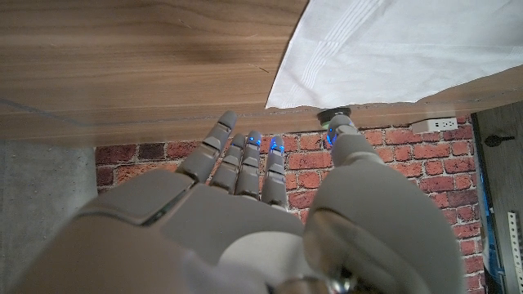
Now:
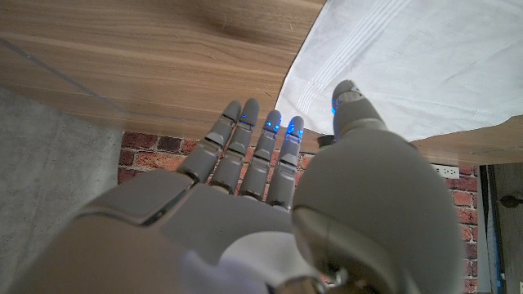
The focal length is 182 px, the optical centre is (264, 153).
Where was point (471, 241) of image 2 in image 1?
[471, 187]
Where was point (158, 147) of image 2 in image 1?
[140, 157]
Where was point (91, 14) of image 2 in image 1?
out of view
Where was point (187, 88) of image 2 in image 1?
[158, 80]
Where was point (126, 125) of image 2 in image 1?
[95, 140]
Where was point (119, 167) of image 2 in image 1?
[98, 188]
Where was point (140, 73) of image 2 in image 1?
[87, 70]
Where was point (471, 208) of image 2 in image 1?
[468, 156]
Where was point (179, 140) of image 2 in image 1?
[162, 145]
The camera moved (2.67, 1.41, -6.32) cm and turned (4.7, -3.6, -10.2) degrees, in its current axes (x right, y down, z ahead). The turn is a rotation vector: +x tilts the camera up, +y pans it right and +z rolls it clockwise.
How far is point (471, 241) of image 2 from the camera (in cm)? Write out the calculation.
Match in image 1: (471, 187)
Lens distortion: small, but non-square pixels can throw off triangulation
Depth ≈ 81.4 cm
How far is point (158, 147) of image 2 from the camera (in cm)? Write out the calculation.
Match in image 1: (140, 157)
Lens distortion: small
Without the rotation = (140, 157) rotated by (-4.7, 3.6, 10.2) degrees = (156, 151)
Disparity in y = 151 - 147 = 4 px, too small to triangulate
Depth ≈ 72.5 cm
